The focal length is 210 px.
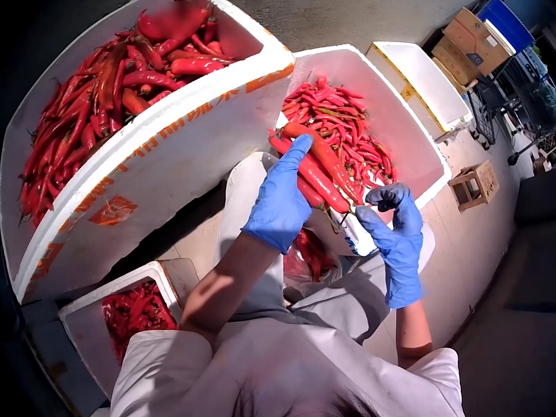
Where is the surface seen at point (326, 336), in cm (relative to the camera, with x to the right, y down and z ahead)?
(7.9, 22.1, 31.5)

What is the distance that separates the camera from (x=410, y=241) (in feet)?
0.670

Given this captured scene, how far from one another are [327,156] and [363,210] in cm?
8.2

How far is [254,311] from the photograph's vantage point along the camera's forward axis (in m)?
0.401

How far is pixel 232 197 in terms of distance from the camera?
40.3 cm

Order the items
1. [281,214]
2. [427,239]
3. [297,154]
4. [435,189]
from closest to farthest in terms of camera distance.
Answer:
[281,214], [297,154], [427,239], [435,189]

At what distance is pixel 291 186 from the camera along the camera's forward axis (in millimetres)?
234

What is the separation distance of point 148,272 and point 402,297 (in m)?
0.555

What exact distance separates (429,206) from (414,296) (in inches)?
34.98

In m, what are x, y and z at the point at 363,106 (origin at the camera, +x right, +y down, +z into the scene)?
(0.308, -0.381, 0.678)

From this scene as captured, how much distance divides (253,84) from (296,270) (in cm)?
57.0

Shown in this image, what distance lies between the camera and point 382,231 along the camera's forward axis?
0.214m

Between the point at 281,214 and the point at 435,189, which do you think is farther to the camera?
the point at 435,189

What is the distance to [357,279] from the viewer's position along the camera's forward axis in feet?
1.387

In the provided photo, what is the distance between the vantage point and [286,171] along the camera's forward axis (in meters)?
0.236

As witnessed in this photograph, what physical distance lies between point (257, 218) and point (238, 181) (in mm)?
193

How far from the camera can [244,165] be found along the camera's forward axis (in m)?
0.400

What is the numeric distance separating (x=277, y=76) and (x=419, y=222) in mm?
237

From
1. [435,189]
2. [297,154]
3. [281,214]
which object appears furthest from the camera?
[435,189]

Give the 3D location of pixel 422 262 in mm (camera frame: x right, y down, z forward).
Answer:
(306, 114, 368)

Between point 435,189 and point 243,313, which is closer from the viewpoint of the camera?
point 243,313

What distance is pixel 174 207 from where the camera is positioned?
0.390 m
